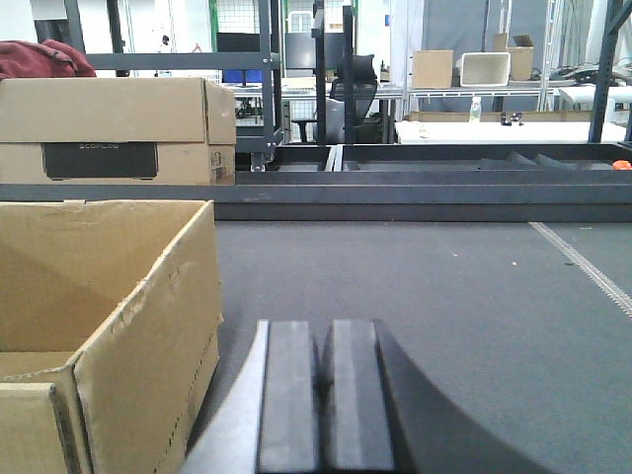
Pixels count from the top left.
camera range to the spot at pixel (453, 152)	1.799 m
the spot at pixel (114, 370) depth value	0.277 m
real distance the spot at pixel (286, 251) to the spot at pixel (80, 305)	0.385 m
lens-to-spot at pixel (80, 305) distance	0.571 m
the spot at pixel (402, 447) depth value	0.069 m
